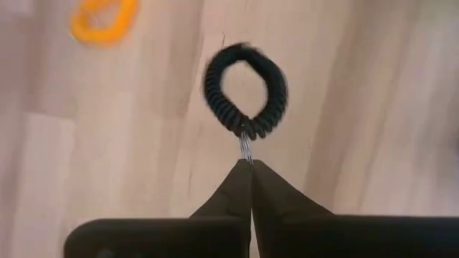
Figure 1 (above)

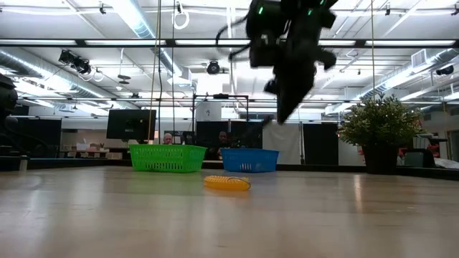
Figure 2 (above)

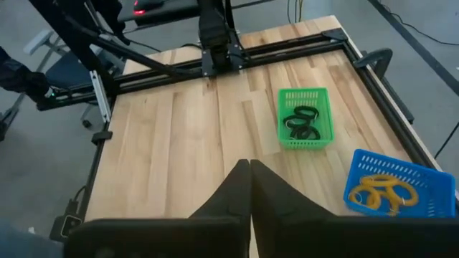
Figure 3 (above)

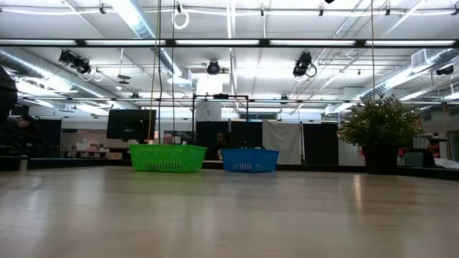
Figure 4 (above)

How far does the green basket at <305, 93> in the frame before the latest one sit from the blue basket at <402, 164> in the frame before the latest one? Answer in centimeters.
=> 24.9 centimeters.
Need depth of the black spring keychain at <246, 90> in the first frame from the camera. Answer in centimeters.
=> 18.7 centimeters.
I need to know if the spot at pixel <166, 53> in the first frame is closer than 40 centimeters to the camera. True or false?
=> True.
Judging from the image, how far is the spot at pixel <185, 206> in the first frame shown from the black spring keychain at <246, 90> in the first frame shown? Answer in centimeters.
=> 11.0 centimeters.
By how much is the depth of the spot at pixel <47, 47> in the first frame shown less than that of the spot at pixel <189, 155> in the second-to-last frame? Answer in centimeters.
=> 39.0 centimeters.
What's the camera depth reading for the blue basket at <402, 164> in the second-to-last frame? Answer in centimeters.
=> 41.8 centimeters.
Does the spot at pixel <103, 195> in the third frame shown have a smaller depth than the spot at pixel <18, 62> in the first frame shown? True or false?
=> False.
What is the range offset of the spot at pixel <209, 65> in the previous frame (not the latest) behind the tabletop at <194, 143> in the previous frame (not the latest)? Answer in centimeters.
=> 13.0 centimeters.
